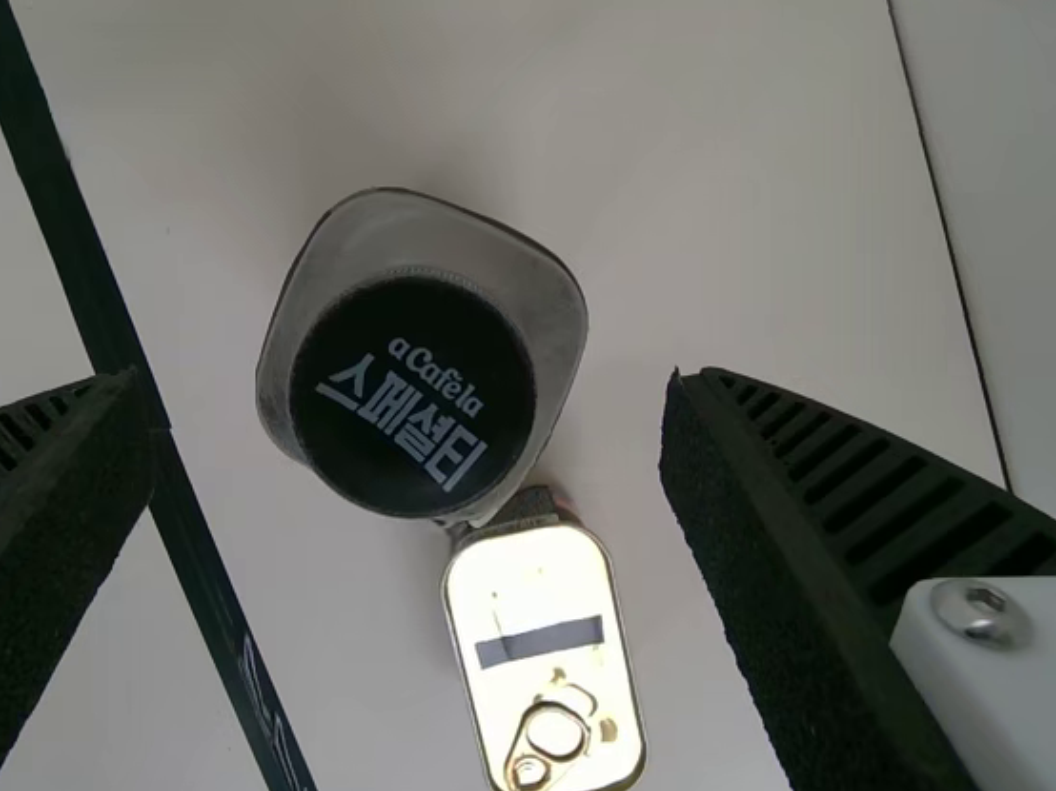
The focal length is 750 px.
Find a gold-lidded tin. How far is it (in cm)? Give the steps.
Location: (528, 591)
Edges: (464, 674), (624, 637)
Apparent size = √((624 − 464)² + (674 − 637)²) = 164 px
Real size ≈ 5.5 cm
Depth = focal length × real size ÷ apparent size = 750 × 5.5 ÷ 164 = 25.2 cm
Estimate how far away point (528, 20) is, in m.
0.27
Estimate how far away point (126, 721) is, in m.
0.30
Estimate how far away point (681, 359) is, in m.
0.28
